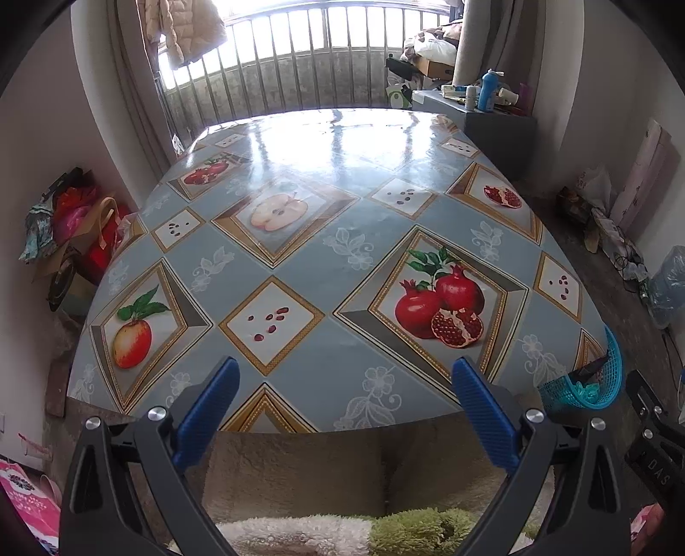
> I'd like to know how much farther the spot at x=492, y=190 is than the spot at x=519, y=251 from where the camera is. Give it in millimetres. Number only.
60
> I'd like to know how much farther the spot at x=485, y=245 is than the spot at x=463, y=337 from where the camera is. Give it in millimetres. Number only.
53
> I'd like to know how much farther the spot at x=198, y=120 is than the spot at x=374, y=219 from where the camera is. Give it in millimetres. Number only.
1439
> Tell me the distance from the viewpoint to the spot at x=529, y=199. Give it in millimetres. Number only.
1025
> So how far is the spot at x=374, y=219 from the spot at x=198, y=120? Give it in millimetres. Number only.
2380
